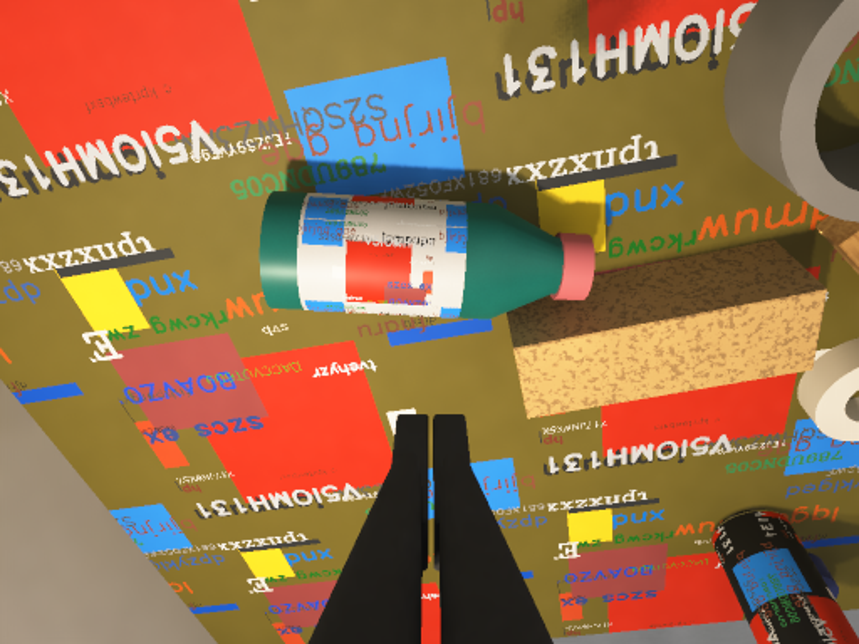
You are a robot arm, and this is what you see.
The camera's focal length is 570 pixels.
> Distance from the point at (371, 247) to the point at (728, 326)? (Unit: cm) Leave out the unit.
16.0
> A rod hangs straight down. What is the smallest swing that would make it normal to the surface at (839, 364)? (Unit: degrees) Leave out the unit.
89
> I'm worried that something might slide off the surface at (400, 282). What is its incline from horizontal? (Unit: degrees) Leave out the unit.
5
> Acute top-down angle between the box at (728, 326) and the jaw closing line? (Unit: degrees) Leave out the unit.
14
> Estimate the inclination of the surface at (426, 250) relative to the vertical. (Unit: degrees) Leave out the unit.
54
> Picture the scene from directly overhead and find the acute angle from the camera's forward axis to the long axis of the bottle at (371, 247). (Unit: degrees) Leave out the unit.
87
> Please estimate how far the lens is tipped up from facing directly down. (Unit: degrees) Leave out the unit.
35
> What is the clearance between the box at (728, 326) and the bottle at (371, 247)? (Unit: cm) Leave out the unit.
0.7
